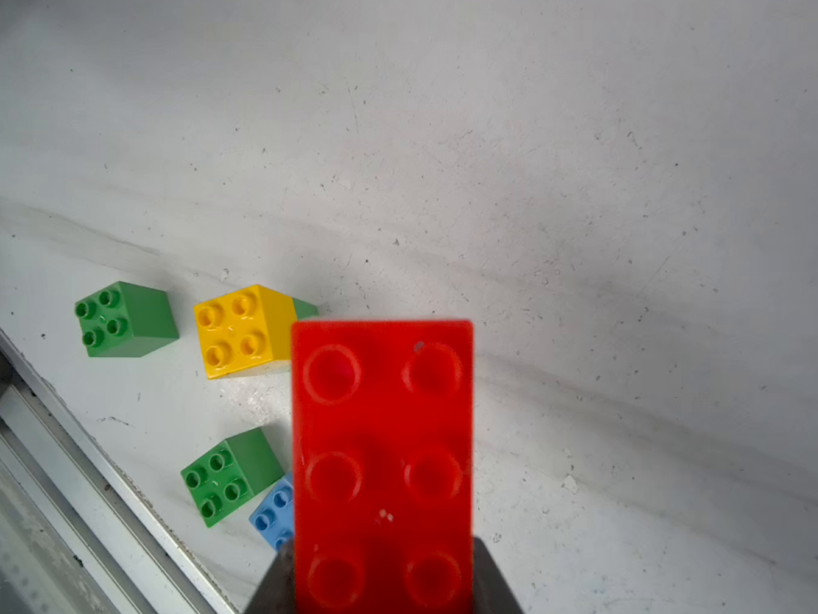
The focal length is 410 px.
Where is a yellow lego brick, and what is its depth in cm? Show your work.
Position in the image: (246, 320)
Edge pixels: (242, 290), (256, 373)
Apparent size = sqrt((256 - 242)^2 + (373 - 290)^2) = 84 px
Real size ≈ 3.4 cm
Depth = focal length * real size / apparent size = 410 * 3.4 / 84 = 16.6 cm
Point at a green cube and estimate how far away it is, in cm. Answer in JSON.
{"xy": [124, 315], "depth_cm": 22.9}
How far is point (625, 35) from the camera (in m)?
0.228
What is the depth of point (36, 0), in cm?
29.8
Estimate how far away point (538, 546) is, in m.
0.219
